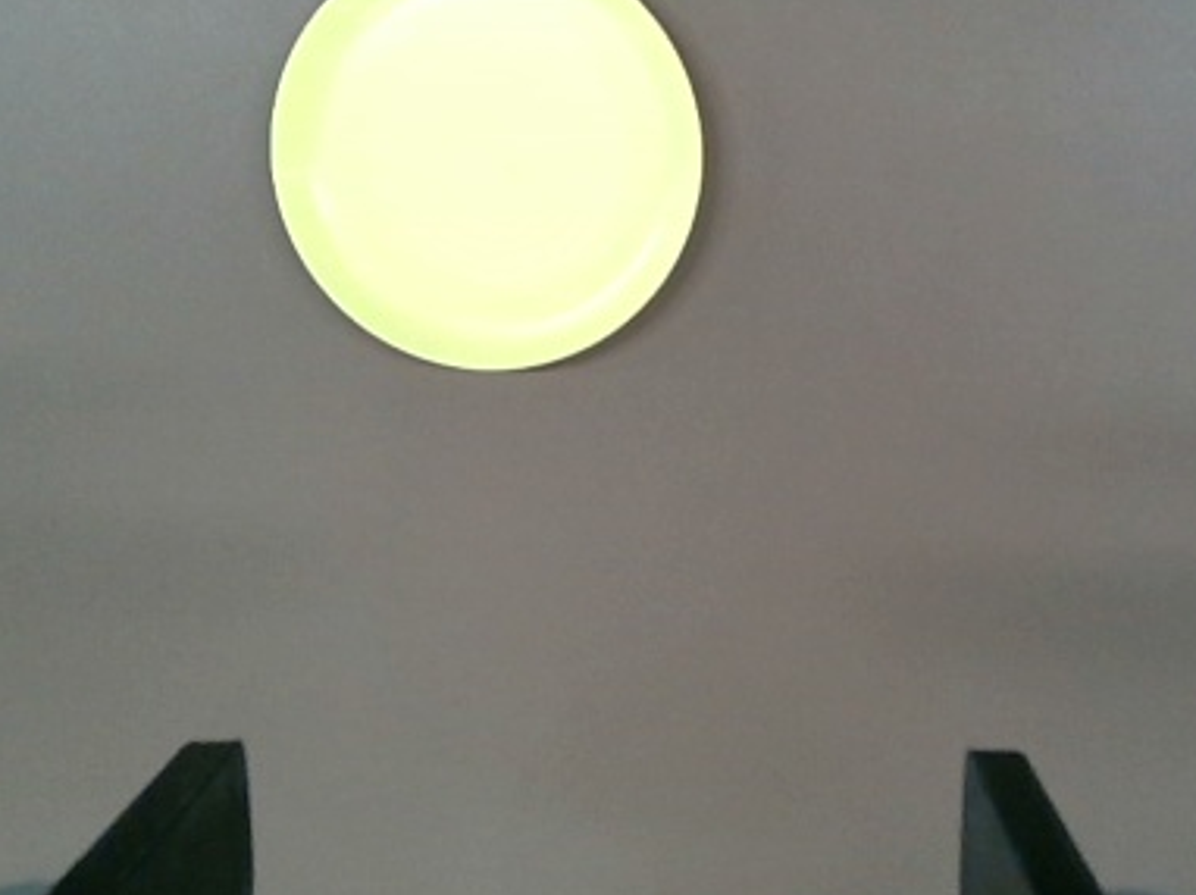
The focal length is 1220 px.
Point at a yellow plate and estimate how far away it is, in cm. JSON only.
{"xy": [489, 148], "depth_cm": 52.8}
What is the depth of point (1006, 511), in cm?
55.7
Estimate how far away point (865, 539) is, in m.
0.560
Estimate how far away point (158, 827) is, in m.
0.126
